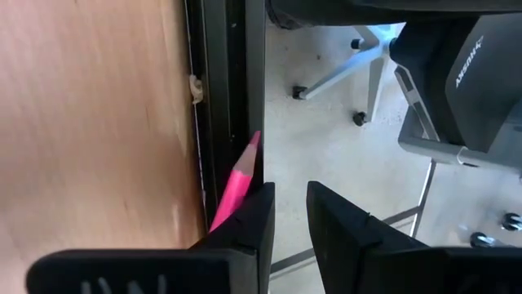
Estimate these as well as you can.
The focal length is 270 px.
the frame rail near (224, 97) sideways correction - Left: 0.02 m.
